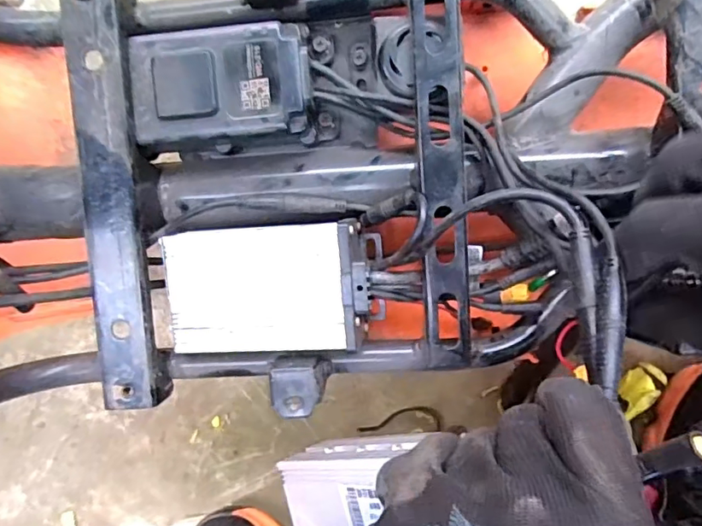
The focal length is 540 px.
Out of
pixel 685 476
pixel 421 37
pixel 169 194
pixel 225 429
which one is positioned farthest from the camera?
pixel 225 429

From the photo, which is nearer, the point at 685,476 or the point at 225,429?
the point at 685,476

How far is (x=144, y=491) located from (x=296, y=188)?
394mm

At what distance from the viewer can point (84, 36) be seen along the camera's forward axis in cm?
27.3

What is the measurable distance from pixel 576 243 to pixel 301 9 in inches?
7.29

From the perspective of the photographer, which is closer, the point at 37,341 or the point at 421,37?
the point at 421,37

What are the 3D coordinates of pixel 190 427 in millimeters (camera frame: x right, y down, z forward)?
(-157, 161, 525)

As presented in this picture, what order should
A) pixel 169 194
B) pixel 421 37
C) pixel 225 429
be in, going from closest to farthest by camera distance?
pixel 421 37 < pixel 169 194 < pixel 225 429

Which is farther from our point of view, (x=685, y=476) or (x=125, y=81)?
(x=685, y=476)

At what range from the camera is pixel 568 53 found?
282 mm

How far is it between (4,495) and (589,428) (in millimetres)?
586

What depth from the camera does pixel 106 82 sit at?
27.6cm

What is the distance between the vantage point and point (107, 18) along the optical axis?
0.897 ft

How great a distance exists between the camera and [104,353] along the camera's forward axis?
29.0 centimetres

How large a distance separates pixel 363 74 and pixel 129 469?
445mm

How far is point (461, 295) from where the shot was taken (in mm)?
279

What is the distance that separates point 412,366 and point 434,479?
0.130 m

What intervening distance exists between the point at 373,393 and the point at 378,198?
277 mm

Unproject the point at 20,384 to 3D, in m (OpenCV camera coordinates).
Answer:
(-0.185, 0.068, 0.299)

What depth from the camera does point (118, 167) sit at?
0.921 feet

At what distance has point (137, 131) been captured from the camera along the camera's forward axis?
0.284 meters

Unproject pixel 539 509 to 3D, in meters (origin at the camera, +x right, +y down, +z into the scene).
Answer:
(0.051, 0.067, 0.145)

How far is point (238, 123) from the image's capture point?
0.924 feet
